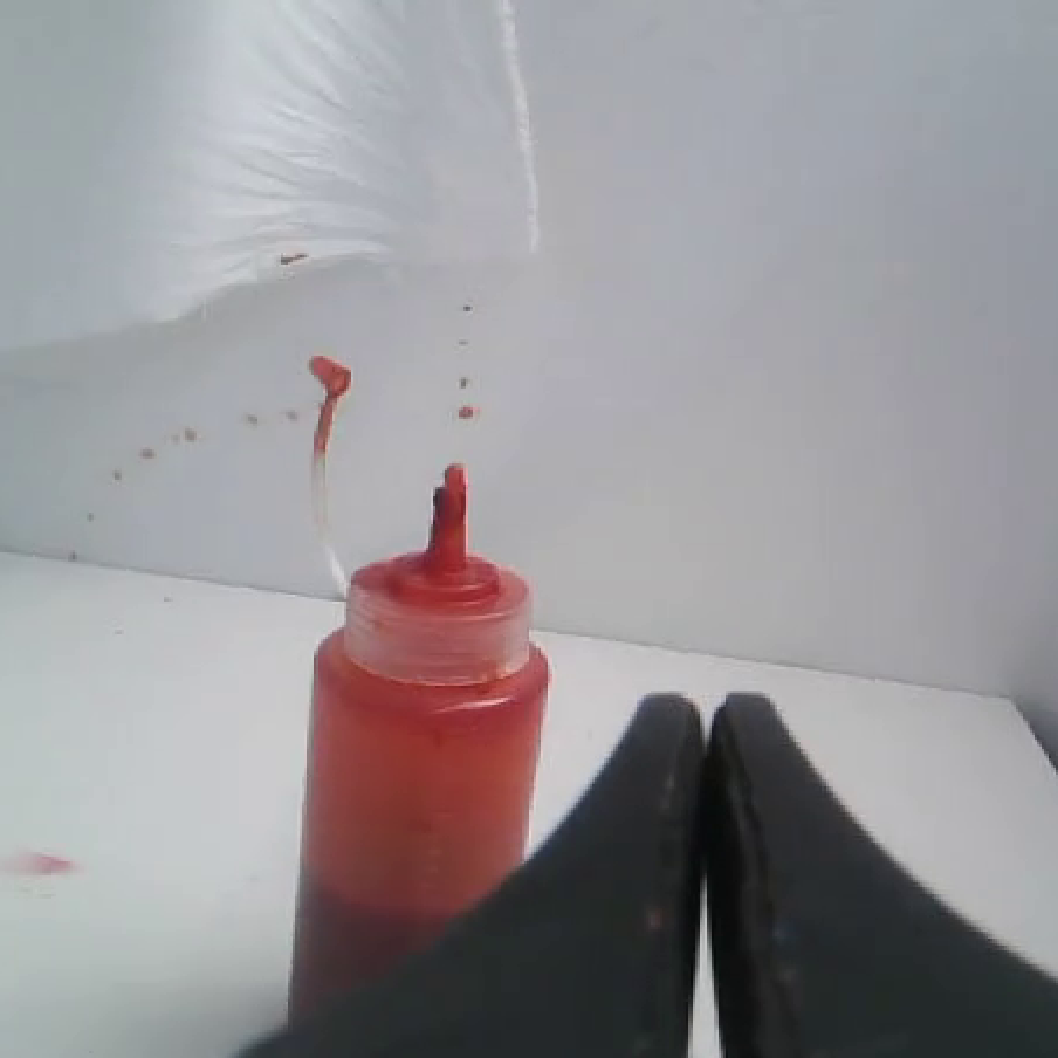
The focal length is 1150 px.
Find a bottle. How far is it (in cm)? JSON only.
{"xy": [415, 761], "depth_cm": 32.7}
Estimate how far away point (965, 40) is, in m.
0.617
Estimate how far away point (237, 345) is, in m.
0.694
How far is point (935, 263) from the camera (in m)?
0.660
